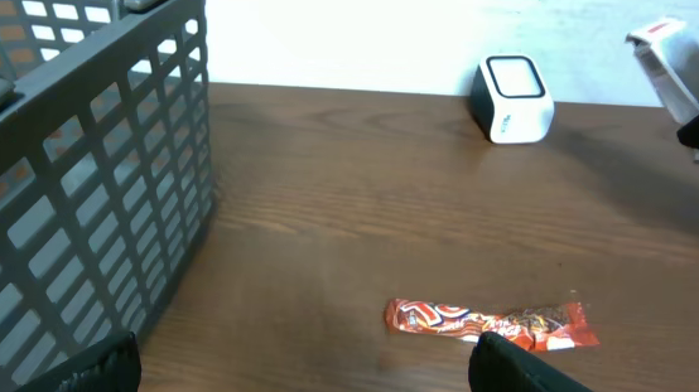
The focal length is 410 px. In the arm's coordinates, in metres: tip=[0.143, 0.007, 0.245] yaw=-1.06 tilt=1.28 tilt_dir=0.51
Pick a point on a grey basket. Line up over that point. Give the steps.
Grey basket: pixel (53, 170)
Where the gripper would land: below the image
Offset right in the image ~ -0.121 m
Offset up in the image ~ 0.108 m
Image right, in the arm's axes = (cos(yaw), sin(yaw)) = (cos(-1.06), sin(-1.06)) = (0.489, -0.872)
Image up, in the arm's axes = (-sin(yaw), cos(yaw)) = (0.872, 0.489)
Move = offset right * image right + offset up * image up = -0.121 * (0.489, -0.872) + 0.108 * (0.872, 0.489) = (0.035, 0.158) m
Target = tip + move = (0.143, 0.007) + (0.035, 0.158) = (0.178, 0.165) m
Length of the move = sqrt(0.035**2 + 0.158**2) = 0.162 m
Lined up before moving (within 0.02 m)? 0.162 >= 0.02, so no
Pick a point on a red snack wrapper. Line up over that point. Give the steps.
Red snack wrapper: pixel (546, 328)
Where the gripper would land: below the image
Offset right in the image ~ 0.233 m
Offset up in the image ~ 0.157 m
Image right, in the arm's axes = (cos(yaw), sin(yaw)) = (cos(-1.06), sin(-1.06)) = (0.489, -0.872)
Image up, in the arm's axes = (-sin(yaw), cos(yaw)) = (0.872, 0.489)
Move = offset right * image right + offset up * image up = 0.233 * (0.489, -0.872) + 0.157 * (0.872, 0.489) = (0.251, -0.126) m
Target = tip + move = (0.143, 0.007) + (0.251, -0.126) = (0.394, -0.119) m
Length of the move = sqrt(0.251**2 + (-0.126)**2) = 0.281 m
Lined up before moving (within 0.02 m)? 0.281 >= 0.02, so no
